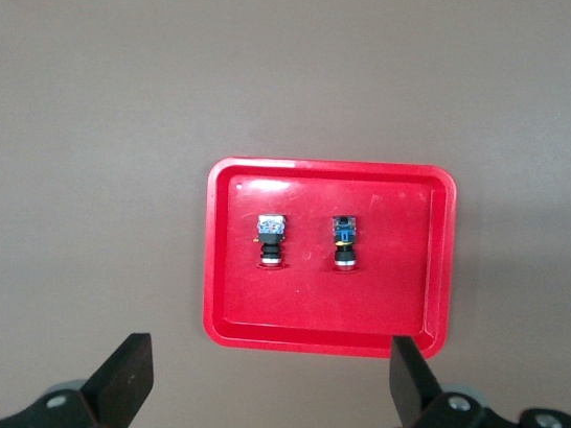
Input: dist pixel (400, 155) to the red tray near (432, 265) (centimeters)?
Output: approx. 16.0 centimeters
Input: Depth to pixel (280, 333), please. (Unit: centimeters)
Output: approx. 57.9 centimeters
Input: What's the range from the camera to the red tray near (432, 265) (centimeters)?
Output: approx. 55.6 centimeters
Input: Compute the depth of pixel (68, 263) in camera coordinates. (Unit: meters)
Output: approx. 0.611 meters
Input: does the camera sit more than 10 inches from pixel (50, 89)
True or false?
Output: true
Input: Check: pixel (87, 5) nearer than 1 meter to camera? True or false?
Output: true
